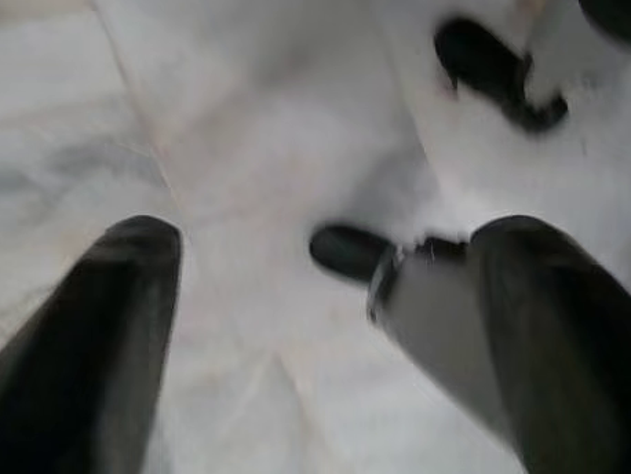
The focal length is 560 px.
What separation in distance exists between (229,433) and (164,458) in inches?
3.39

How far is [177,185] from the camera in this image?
2.168 feet

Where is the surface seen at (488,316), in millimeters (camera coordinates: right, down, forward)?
(29, 13, 96)

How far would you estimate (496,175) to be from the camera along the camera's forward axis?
0.69 m

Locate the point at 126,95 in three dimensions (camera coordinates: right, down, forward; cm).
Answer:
(-22.7, -16.9, 64.6)

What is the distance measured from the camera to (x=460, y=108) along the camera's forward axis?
0.67 metres

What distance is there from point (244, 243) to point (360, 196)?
0.15m

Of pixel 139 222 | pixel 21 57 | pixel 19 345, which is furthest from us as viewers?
pixel 21 57

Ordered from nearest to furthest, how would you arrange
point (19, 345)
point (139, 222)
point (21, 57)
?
point (19, 345) < point (139, 222) < point (21, 57)

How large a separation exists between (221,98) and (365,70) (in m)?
0.18

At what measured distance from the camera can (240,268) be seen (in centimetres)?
67.5

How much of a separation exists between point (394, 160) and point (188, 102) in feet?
0.85

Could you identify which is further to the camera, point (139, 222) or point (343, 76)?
point (343, 76)

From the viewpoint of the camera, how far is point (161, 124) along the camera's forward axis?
65.3cm

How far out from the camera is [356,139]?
2.194 ft

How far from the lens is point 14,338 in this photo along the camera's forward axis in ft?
0.21

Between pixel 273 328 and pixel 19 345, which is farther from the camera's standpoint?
pixel 273 328

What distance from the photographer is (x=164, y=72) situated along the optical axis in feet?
2.12

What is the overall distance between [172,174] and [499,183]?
397mm

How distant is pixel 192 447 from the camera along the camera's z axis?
69.4cm

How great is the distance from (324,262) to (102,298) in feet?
1.96

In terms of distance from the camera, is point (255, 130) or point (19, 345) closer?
point (19, 345)

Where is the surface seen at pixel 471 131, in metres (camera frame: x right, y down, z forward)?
(0.189, -0.128, 0.676)
